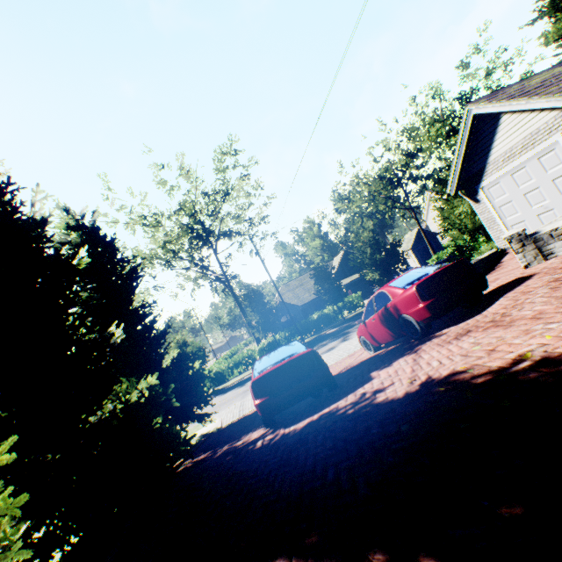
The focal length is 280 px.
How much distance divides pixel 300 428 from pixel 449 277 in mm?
4556

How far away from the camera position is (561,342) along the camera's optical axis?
3131mm

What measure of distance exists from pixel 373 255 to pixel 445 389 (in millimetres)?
15808

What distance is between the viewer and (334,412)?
5027 millimetres

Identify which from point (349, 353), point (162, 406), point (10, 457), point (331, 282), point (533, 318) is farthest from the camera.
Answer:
point (331, 282)

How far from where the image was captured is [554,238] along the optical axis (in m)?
6.36

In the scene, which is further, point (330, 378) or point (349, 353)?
point (349, 353)

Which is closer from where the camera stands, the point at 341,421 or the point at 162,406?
the point at 341,421

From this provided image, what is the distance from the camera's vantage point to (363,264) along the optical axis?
1912 centimetres

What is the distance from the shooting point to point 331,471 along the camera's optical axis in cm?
313

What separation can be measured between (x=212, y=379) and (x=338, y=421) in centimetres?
2615

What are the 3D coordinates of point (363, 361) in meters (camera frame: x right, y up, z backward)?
(2.57, -2.52, -8.80)

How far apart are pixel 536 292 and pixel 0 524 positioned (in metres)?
8.41

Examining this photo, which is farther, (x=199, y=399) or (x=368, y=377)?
(x=199, y=399)

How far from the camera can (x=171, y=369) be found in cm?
1229

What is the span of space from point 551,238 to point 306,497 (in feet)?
24.8

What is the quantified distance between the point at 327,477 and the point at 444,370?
2189mm

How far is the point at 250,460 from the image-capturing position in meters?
5.07

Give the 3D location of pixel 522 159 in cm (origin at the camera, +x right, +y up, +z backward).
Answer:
(887, 446, -1030)

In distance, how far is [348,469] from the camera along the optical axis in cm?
297

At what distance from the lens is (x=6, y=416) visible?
19.5ft

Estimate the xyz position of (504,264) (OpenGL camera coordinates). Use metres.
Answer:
(9.09, 0.66, -11.43)

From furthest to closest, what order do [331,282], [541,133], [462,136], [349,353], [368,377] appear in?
[331,282], [349,353], [462,136], [541,133], [368,377]
